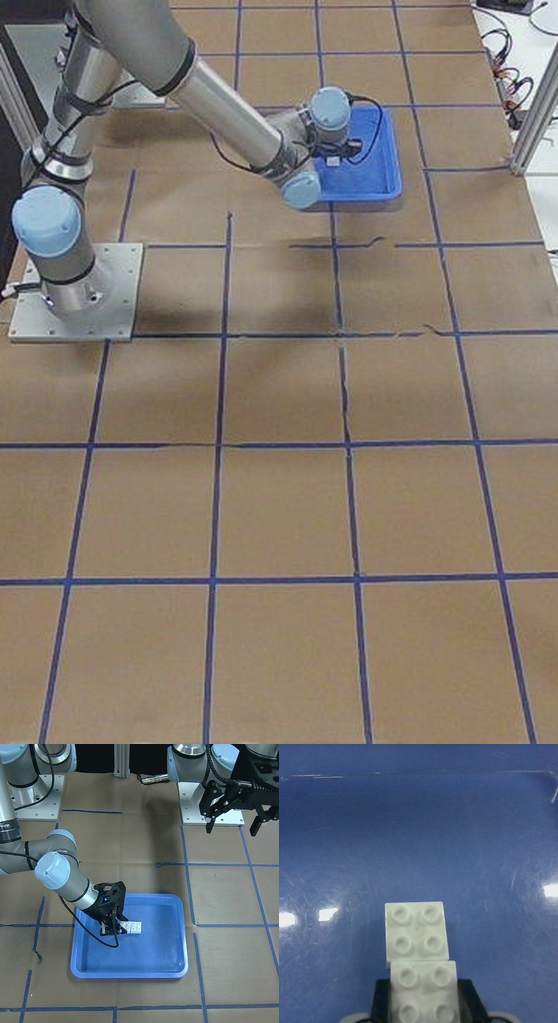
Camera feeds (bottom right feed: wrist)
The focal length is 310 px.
How far off is the held block at [425, 997] from whoever took this picture, in m? Reply in plain English.
Answer:
Estimated at 0.147 metres.
what is distance of the resting block at [416, 931] to the camera
[m] Reply in plain English.
Answer:
The resting block at [416, 931] sits about 0.163 metres away.
What's the z-distance of the spot at [538, 1019] from the camera, in m? Reply in plain English.
Answer:
Somewhere near 0.171 metres.
How far away does the spot at [461, 859] sit from the point where this was shot, in m? Reply in plain English.
Answer:
Its depth is about 0.210 metres.
How much farther from the viewer is the spot at [523, 781] than the spot at [503, 875], in m? Reply in plain English.
Answer:
The spot at [523, 781] sits 0.039 metres further back.
Tell me the distance from the viewpoint to the spot at [410, 757]. [m] Reply in plain English.
Answer:
The depth is 0.229 metres.
What's the camera depth reading for the spot at [329, 843], in m? Reply in plain English.
Answer:
0.203 metres or so.
How far into the scene is the spot at [522, 977], counting from the camera, in m? Reply in plain English.
Answer:
The spot at [522, 977] sits about 0.180 metres away.
